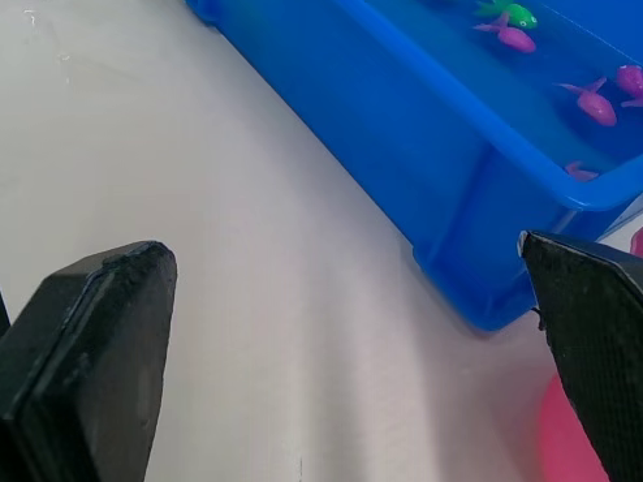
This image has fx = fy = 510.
What's the distance to pixel [65, 314] from the camera position? Roughly is fine. -> 63 mm.
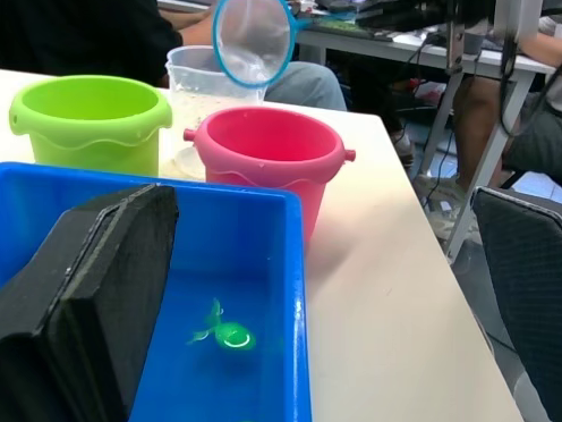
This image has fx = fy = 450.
What's the distance to pixel [215, 96] from the camera position? Roughly is fine. -> 420 mm.
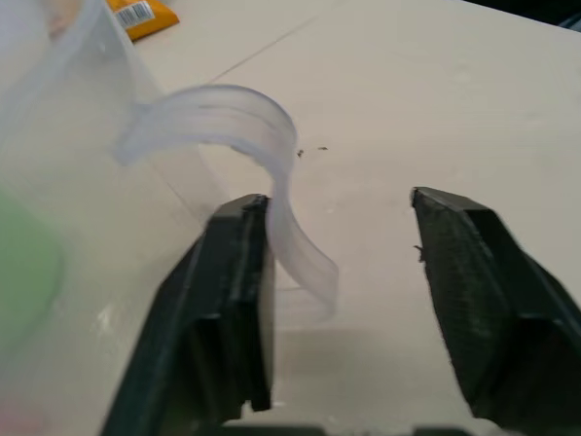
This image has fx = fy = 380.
What's the distance to pixel [293, 42] from the camera position? Roughly is fine. -> 289 mm.
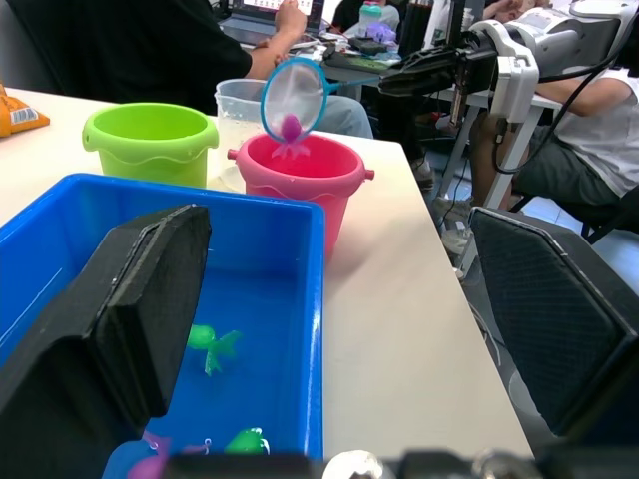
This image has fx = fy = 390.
What's the distance to pixel [267, 427] from the camera position? Roughly is fine. -> 210 mm.
